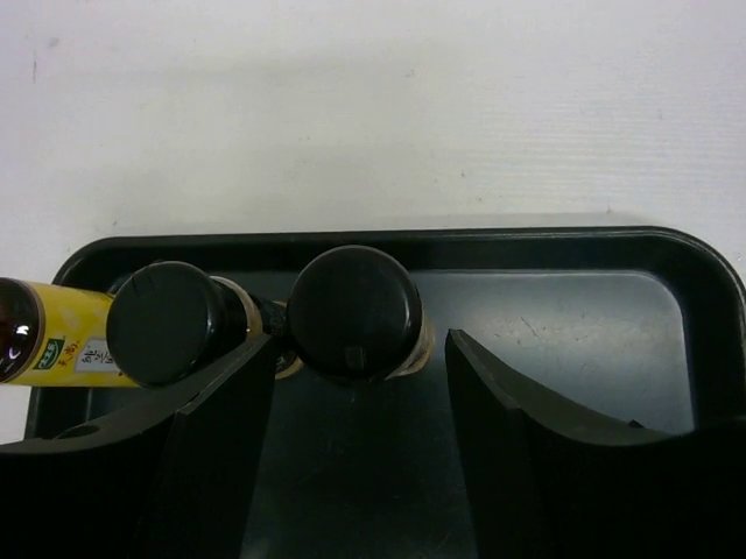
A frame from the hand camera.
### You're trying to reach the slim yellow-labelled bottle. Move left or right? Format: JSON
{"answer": "left"}

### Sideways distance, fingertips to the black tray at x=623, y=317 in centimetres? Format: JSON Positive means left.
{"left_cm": -12.5}

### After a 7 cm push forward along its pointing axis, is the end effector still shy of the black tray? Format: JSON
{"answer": false}

